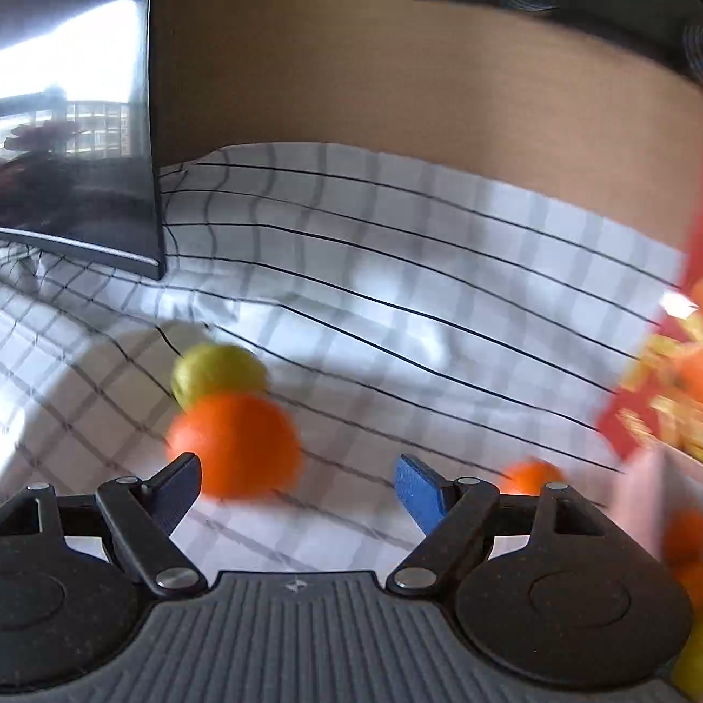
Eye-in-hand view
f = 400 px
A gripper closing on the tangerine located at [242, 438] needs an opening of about 7 centimetres.
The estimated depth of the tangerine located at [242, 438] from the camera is 21 centimetres.
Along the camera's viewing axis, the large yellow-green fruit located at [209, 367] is 26 centimetres out.
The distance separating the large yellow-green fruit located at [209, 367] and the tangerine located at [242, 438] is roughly 7 centimetres.
